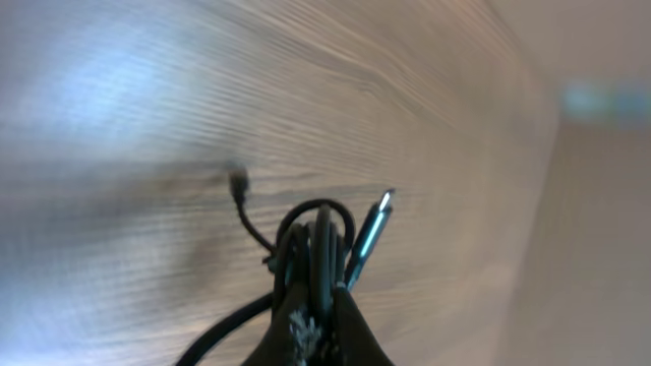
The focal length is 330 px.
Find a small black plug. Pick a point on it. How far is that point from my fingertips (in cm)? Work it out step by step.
Where the fingertips would meet: at (323, 300), depth ≈ 9.5 cm
Small black plug: at (238, 176), depth ≈ 23.2 cm
Forward = object depth - fingertip depth = 23.2 - 9.5 = 13.7 cm
Right of the fingertips ≈ -6.1 cm
Down from the fingertips ≈ -3.9 cm
Distance = sqrt(forward^2 + right^2 + down^2) = sqrt(13.7^2 + (-6.1)^2 + (-3.9)^2) = 15.5 cm
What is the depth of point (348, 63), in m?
0.284
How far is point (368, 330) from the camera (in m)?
0.067
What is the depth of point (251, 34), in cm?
22.1
